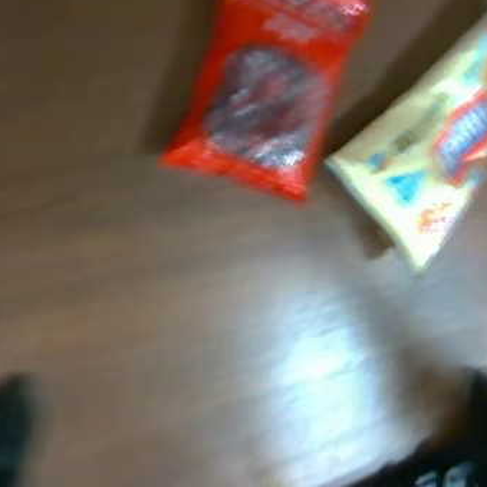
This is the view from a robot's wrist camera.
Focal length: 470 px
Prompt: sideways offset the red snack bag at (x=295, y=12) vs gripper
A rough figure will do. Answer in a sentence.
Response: The left-right offset of the red snack bag at (x=295, y=12) with respect to the end effector is 0.03 m right.

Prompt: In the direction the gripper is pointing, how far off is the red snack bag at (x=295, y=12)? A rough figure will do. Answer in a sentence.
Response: In the pointing direction, the distance still to close between the jaws and the red snack bag at (x=295, y=12) is 0.26 m.

